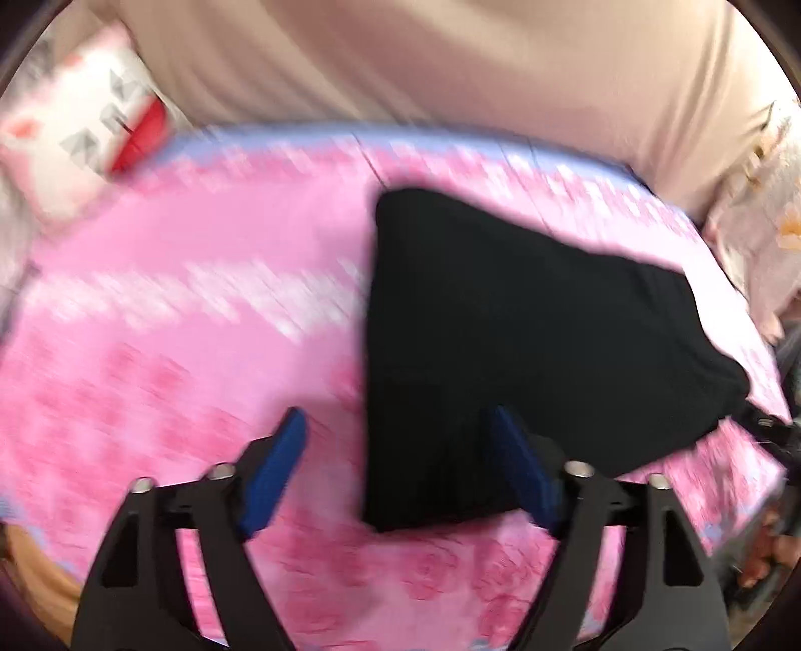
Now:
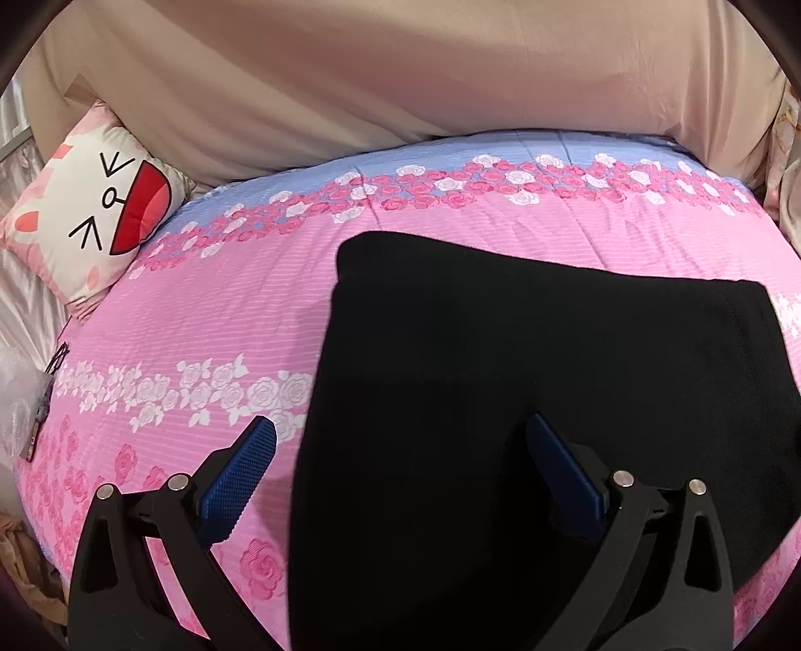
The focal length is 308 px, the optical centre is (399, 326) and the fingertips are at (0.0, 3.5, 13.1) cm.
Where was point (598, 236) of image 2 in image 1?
[553, 227]
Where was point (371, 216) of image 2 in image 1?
[376, 180]
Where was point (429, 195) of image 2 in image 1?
[421, 171]
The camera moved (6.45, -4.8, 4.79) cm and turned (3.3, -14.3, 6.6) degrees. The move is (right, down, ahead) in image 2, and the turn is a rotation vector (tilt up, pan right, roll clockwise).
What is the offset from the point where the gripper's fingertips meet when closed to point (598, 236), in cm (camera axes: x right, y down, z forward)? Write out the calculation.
Same point in image 1: (553, 227)
Lens distortion: too large to triangulate
Depth ~ 23.2 cm
Right of the camera ~ 18.4 cm
Down from the camera ~ -8.3 cm
Offset = (right, down, depth) - fingertips = (18.4, -8.3, 23.2) - (0.0, 3.5, 13.1) = (18.4, -11.8, 10.1) cm
Between the fingers? no
